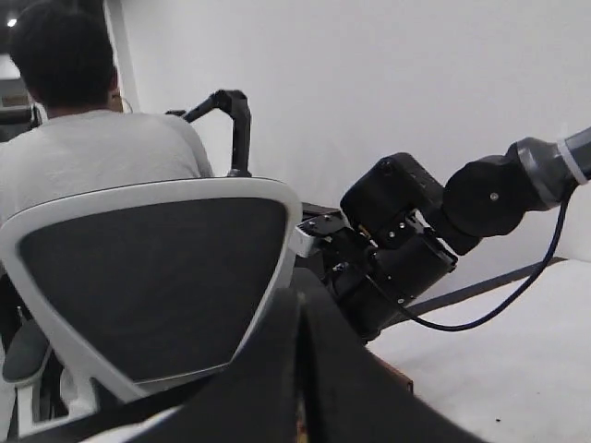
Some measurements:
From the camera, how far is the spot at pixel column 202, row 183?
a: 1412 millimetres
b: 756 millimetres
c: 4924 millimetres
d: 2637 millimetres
b

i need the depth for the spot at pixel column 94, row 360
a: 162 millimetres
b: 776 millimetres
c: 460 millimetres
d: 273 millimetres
b

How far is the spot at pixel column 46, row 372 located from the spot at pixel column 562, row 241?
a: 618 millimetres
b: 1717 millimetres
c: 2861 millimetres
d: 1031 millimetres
d

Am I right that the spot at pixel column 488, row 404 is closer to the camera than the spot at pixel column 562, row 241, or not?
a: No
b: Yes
b

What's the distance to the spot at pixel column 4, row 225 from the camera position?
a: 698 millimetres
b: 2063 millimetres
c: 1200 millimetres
a

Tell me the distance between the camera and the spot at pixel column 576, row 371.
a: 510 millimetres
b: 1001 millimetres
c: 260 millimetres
a

